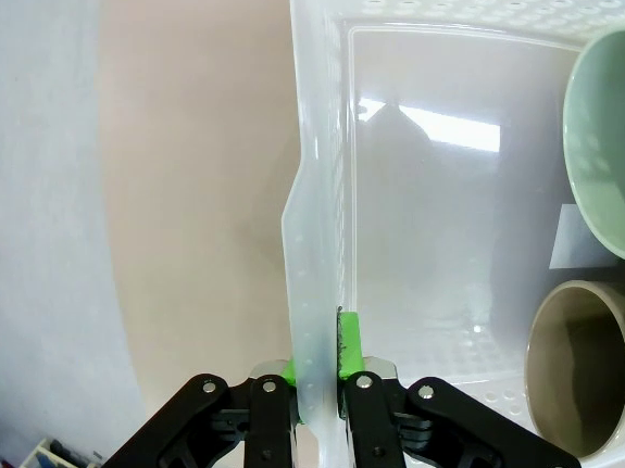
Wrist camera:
Q1. Give me the range from the camera to the spot at pixel column 409, row 234. Answer in inches. Number only.
A1. 8.1

Q2. what is distance of the spot at pixel column 525, row 78 to the camera
Answer in inches. Number only.
A2. 6.7

Q3. How far into the scene is the spot at pixel column 591, row 458, counting from the camera in inches? Number only.
A3. 4.8

Q4. what is distance between the spot at pixel column 409, row 234 and the spot at pixel column 261, row 202
Answer in inches. Number only.
A4. 3.3

